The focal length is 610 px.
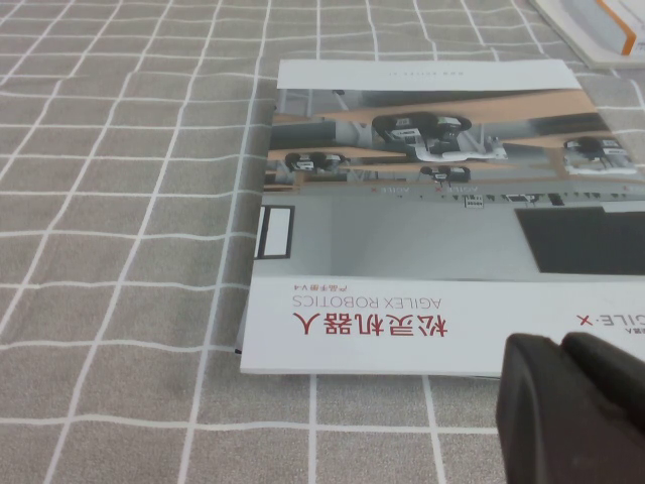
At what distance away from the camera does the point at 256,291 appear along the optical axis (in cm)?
27.7

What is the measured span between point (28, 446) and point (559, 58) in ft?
1.48

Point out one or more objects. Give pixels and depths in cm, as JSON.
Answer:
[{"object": "brochure", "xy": [402, 232], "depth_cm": 30.7}]

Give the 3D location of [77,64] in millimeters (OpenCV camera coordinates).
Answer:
(-201, -150, 502)

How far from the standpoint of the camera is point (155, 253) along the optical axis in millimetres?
329

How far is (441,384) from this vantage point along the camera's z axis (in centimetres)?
25.9

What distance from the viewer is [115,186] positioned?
37.6 centimetres

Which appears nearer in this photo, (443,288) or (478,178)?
(443,288)

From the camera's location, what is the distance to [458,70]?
1.455ft

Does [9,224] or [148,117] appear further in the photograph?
[148,117]

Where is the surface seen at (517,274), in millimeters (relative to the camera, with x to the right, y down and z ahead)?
(88, 12, 282)

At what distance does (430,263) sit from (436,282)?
0.043 ft

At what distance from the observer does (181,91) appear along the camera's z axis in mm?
464

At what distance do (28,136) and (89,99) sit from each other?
2.22 inches

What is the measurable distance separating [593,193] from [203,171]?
0.744 ft

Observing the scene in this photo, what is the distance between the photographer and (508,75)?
437 mm

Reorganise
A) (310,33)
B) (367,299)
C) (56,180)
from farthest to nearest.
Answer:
(310,33) > (56,180) > (367,299)

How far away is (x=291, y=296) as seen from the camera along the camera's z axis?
274mm
